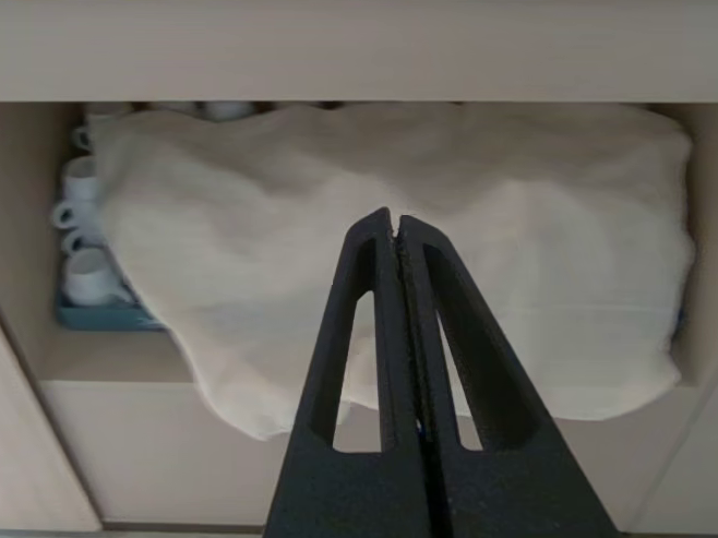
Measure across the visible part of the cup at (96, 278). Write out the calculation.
True size: about 7.4 cm
Opposite edges: (94, 247), (98, 305)
Size in pixels = sqrt((98 - 94)^2 + (305 - 247)^2) = 58 px
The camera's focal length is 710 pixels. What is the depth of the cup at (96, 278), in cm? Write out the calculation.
Distance from the camera = focal length * true size / size in pixels = 710 * 7.4 / 58 = 90.6 cm
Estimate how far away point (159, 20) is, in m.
0.543
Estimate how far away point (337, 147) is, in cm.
83.5
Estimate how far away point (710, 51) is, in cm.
54.8
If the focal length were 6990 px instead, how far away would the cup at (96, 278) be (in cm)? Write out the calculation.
Distance from the camera = focal length * true size / size in pixels = 6990 * 7.4 / 58 = 891.8 cm
